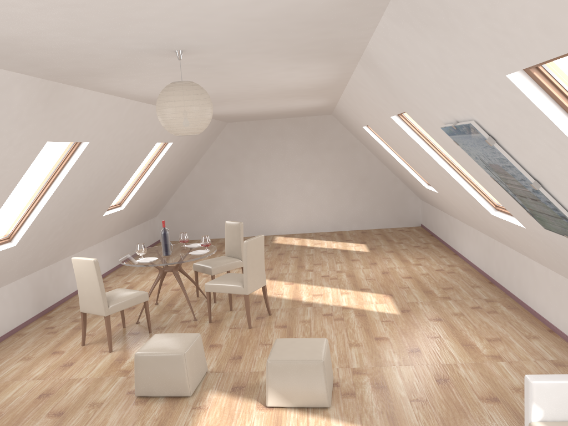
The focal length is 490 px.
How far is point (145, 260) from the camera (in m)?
5.784
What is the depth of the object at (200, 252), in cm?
601.5
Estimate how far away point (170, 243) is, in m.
6.131
